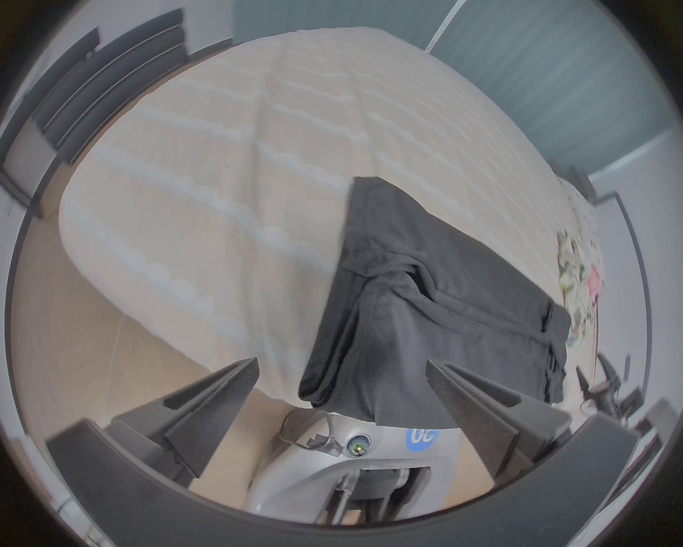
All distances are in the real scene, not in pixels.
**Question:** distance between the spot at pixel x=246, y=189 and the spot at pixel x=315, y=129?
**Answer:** 11.3 cm.

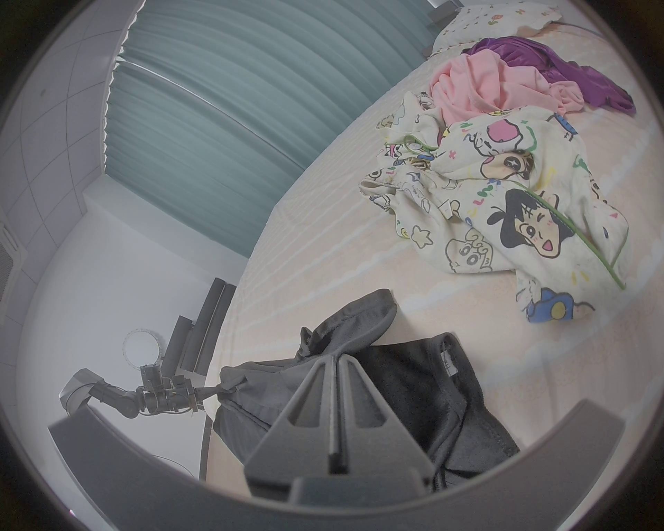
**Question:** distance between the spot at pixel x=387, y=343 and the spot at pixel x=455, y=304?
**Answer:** 7.2 cm.

